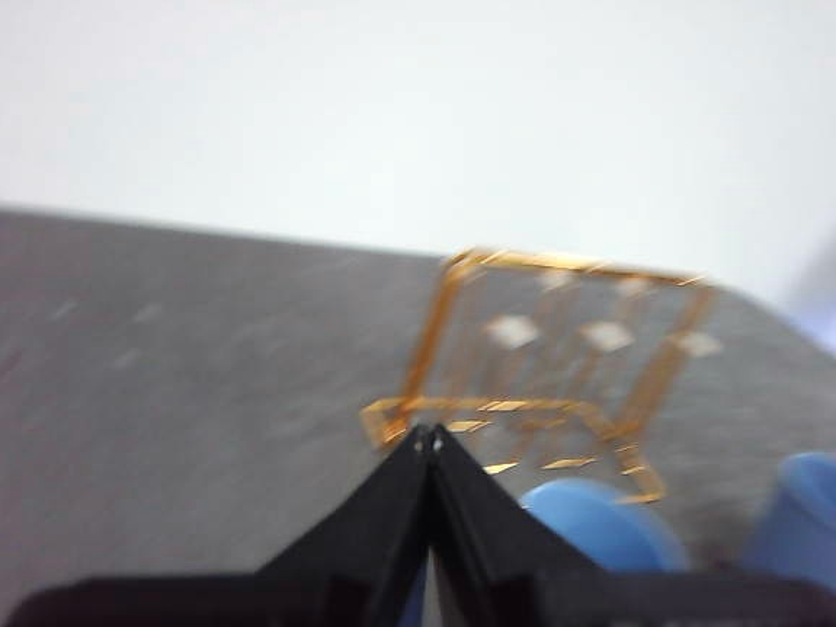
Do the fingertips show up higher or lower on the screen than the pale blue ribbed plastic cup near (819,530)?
higher
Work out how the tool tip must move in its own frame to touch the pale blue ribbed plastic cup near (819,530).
24.7 cm right; 20.3 cm down; 23.0 cm forward
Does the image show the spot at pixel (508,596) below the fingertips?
yes
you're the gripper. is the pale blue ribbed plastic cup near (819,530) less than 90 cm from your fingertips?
yes
